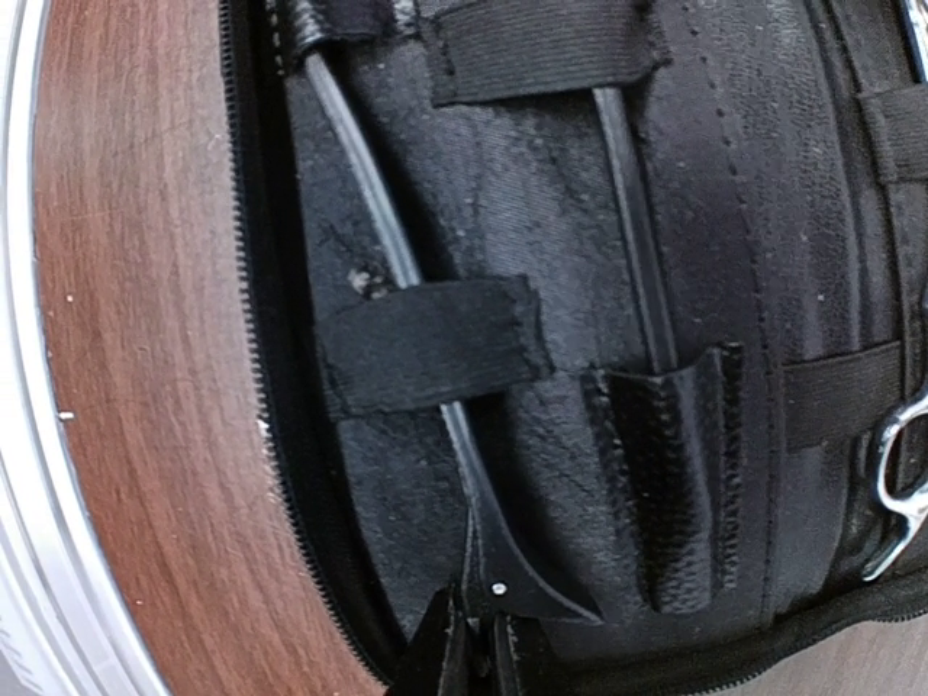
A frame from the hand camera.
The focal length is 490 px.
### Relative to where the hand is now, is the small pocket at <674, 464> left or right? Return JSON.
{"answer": "right"}

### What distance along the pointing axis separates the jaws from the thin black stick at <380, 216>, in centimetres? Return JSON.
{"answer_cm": 1.6}

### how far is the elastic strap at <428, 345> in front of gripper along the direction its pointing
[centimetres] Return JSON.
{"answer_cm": 0.8}

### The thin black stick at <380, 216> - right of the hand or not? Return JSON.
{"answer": false}

